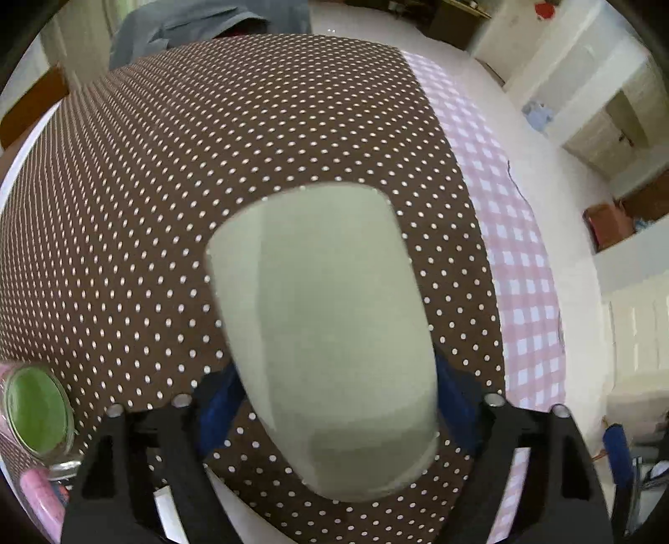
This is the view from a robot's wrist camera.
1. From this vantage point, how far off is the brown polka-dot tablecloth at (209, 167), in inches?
About 5.7 inches
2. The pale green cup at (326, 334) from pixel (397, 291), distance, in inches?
About 1.1 inches
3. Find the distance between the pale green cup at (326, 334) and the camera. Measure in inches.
About 2.7 inches
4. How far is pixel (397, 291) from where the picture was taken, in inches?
About 3.2 inches
